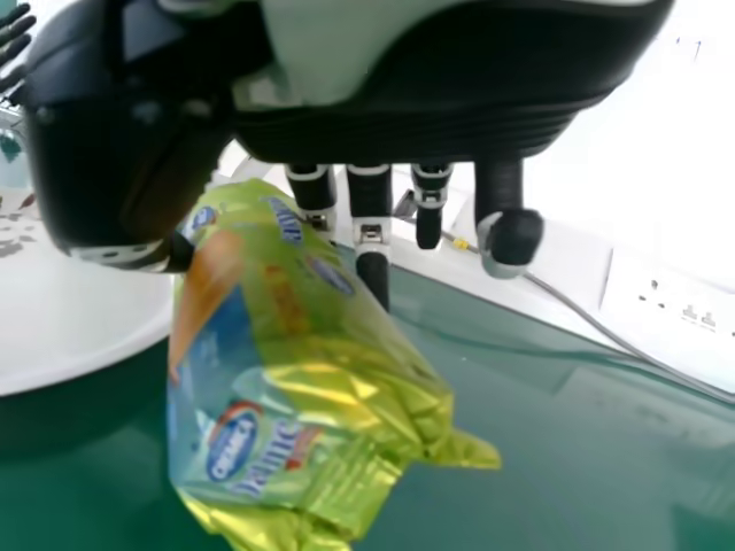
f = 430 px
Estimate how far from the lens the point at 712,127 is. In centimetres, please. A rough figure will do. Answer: about 38 cm
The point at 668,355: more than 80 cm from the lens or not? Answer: no
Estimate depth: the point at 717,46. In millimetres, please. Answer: about 350 mm
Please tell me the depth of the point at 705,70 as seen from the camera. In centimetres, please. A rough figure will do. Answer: about 36 cm
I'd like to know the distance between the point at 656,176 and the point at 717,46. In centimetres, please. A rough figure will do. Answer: about 17 cm
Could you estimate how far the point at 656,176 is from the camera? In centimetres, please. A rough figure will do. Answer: about 41 cm
